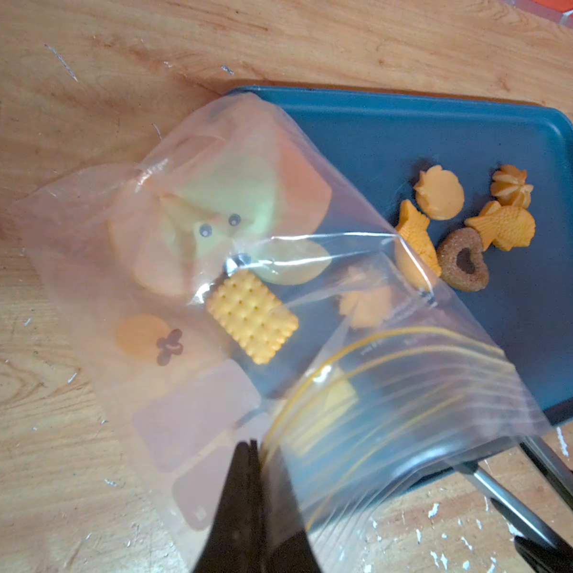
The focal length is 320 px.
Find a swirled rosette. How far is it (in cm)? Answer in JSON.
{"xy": [512, 186], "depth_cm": 28.1}
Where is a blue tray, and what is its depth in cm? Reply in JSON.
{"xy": [571, 317], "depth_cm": 30.8}
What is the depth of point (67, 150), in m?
0.188
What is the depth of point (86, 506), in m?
0.171
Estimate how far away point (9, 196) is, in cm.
17.6
